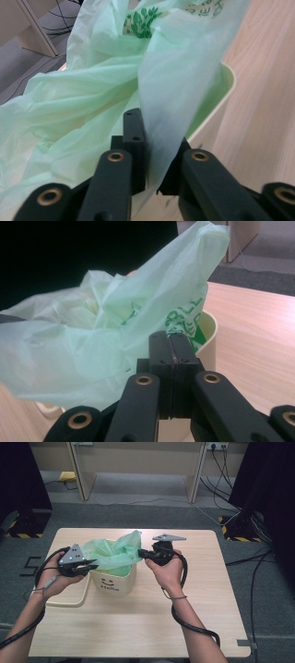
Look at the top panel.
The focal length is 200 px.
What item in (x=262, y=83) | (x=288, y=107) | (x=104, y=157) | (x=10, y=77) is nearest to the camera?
(x=104, y=157)

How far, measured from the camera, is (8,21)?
4.114ft

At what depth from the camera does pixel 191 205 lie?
0.071m

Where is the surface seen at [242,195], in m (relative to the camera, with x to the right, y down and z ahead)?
(0.025, 0.022, 0.055)

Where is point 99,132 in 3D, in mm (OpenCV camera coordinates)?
(-52, 23, 208)

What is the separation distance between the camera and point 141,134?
8.5cm

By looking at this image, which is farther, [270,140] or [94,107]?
[270,140]

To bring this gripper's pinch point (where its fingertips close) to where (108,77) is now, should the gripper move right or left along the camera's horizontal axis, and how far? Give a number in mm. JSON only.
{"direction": "left", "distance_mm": 38}

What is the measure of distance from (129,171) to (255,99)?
1.023 feet

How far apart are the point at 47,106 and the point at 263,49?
1.248 ft

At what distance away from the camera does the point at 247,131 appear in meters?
0.292

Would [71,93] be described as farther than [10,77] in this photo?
No

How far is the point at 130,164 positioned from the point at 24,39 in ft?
6.776

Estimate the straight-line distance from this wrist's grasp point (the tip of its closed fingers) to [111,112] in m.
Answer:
0.104

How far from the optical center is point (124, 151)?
0.074 metres

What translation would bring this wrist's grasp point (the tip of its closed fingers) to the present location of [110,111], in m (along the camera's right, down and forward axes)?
(-0.040, -0.005, 0.097)

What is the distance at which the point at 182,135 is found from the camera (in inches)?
3.34

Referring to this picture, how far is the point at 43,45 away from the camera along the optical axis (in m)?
1.573

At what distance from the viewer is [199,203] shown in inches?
2.34

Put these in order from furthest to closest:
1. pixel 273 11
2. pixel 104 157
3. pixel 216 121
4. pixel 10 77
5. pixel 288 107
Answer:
pixel 10 77 > pixel 273 11 > pixel 288 107 > pixel 216 121 > pixel 104 157

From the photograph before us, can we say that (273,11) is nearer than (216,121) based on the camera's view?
No

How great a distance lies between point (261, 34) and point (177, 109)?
40.8 cm

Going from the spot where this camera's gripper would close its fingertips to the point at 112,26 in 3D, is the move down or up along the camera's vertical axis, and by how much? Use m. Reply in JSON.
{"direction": "up", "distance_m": 0.087}

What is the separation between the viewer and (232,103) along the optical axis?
1.061ft

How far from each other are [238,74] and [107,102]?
0.834ft

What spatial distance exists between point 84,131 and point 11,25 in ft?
4.941

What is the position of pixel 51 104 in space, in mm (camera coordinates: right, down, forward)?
(-104, -6, 205)
